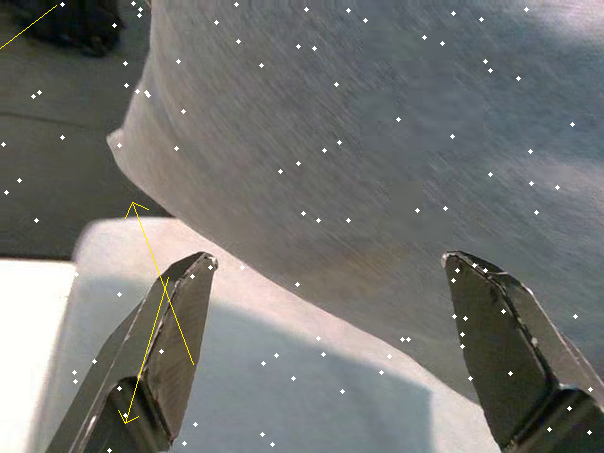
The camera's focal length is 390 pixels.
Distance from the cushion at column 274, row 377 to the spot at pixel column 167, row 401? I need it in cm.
30 cm

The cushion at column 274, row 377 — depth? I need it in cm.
36 cm

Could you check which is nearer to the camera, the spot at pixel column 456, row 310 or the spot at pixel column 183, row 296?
the spot at pixel column 183, row 296

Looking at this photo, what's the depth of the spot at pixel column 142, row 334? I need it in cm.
7 cm

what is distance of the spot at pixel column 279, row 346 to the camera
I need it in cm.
38 cm

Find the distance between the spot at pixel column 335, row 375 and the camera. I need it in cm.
39 cm

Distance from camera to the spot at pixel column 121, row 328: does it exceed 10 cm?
no

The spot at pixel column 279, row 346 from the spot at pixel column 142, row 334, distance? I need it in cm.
32 cm

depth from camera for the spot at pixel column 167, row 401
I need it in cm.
8 cm

